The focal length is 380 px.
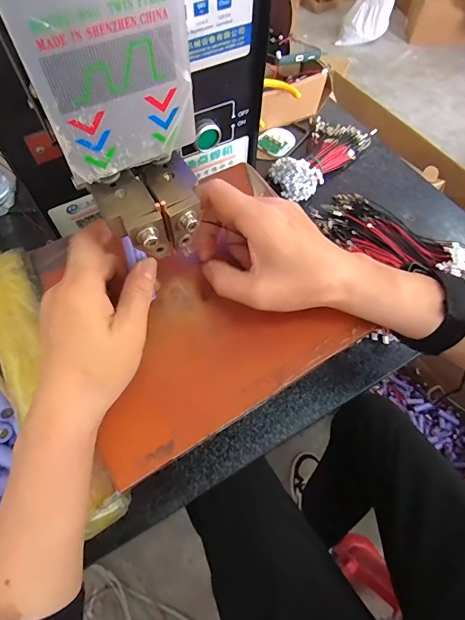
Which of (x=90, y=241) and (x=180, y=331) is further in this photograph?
(x=180, y=331)

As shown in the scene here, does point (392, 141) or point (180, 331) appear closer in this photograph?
point (180, 331)

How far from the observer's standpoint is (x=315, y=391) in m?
0.384

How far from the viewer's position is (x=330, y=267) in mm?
247

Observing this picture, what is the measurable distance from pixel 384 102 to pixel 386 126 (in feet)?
4.125

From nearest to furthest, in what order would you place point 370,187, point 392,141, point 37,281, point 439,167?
point 37,281 < point 370,187 < point 439,167 < point 392,141

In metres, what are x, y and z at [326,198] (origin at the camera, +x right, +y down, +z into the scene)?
(0.128, -0.153, 0.505)

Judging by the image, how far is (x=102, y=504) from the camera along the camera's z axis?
0.743 ft

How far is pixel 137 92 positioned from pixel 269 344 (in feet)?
0.591

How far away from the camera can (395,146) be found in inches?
43.12

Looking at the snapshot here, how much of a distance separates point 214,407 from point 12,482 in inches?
4.57

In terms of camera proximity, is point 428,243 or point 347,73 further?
point 347,73

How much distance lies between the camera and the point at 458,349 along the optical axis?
282mm

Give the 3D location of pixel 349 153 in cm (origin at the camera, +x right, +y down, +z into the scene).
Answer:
(16.9, -22.7, 53.2)

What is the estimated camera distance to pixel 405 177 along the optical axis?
1.723ft

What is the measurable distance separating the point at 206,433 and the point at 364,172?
447mm

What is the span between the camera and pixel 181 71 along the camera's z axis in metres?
0.163

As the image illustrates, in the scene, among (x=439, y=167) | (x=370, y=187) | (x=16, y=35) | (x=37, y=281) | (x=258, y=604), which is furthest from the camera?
(x=439, y=167)

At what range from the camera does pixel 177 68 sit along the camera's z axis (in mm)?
161

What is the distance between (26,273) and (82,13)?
0.211 meters

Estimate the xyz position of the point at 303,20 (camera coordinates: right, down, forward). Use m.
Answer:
(0.454, -1.857, 2.267)

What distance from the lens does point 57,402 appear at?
0.677 ft

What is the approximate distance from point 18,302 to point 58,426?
0.123 metres
